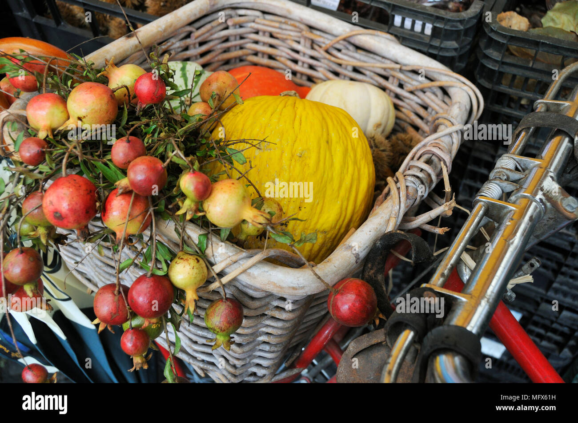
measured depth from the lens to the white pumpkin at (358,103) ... 92.7 centimetres
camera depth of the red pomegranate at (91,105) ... 64.6 centimetres
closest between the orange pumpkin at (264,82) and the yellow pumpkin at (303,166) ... the yellow pumpkin
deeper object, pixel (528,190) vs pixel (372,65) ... pixel (372,65)
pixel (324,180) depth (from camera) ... 77.2 centimetres
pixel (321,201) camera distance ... 77.2 centimetres
